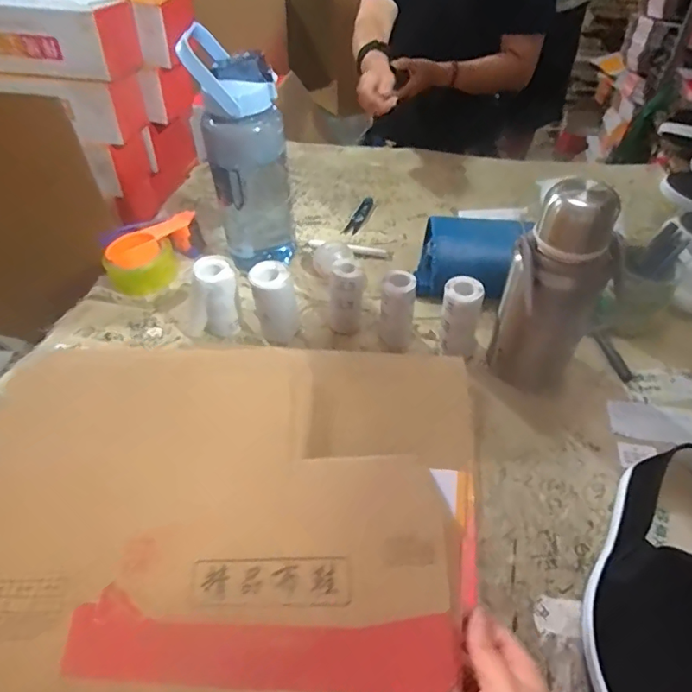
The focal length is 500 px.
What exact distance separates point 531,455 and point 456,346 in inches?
6.40

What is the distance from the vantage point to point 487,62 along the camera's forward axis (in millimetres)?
1145

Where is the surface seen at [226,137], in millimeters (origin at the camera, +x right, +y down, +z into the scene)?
(-158, -276, 663)

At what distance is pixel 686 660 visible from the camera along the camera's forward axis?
40.0 centimetres

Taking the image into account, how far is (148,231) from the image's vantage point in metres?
0.793

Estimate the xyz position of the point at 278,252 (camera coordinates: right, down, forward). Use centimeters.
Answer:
(-11.0, -15.2, 81.6)

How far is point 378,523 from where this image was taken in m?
0.387

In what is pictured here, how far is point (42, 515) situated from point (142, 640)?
16.2cm

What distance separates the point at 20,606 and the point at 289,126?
5.171 ft

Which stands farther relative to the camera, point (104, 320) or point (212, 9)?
point (212, 9)

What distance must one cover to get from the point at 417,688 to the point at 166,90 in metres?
1.186

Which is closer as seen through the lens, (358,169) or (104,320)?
(104,320)

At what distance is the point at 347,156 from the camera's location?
3.690 ft

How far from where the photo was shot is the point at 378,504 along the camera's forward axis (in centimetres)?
39.5

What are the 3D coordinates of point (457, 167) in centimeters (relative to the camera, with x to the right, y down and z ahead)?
(24.1, -38.6, 107.8)

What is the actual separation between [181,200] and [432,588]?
87.7cm

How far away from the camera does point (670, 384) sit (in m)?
0.623

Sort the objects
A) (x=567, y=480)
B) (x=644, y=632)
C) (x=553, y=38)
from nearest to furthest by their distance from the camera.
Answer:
1. (x=644, y=632)
2. (x=567, y=480)
3. (x=553, y=38)

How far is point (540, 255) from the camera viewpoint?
0.505 meters

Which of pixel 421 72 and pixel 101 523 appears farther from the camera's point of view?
pixel 421 72

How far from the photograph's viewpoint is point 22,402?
57.8 cm

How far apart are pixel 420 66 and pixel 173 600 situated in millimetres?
1135

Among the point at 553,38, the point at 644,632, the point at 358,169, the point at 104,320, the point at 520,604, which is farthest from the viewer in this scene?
the point at 553,38
